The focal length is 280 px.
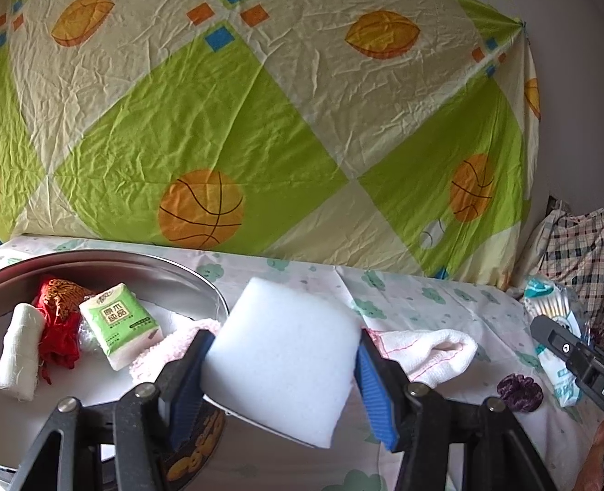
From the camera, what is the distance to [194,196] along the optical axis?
42.6 cm

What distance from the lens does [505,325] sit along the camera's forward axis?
15.75 inches

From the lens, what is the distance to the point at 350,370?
95mm

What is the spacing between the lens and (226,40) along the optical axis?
0.346m

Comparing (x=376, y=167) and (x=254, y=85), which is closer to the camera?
(x=254, y=85)

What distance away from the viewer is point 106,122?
0.348 m

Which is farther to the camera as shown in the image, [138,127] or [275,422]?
[138,127]

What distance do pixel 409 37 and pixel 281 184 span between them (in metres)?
0.384

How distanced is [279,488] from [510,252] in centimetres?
68.7

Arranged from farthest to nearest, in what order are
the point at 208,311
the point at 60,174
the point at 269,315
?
1. the point at 60,174
2. the point at 208,311
3. the point at 269,315

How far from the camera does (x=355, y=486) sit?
0.430 feet

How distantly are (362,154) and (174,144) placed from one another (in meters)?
0.309

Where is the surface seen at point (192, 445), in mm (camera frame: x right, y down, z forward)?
(-57, 106, 112)

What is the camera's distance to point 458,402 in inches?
2.75

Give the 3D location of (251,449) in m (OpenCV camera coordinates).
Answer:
(-0.032, 0.138, 0.152)

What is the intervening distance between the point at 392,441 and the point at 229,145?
0.427m

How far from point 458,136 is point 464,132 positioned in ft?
0.064

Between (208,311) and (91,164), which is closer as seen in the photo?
(208,311)

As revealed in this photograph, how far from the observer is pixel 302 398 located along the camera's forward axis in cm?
8.5

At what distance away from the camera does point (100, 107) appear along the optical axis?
336mm

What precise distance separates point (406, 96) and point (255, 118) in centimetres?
27.4

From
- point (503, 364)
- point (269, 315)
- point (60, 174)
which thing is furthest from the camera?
point (60, 174)

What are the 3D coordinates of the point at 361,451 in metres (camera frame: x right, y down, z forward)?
(0.047, 0.149, 0.162)
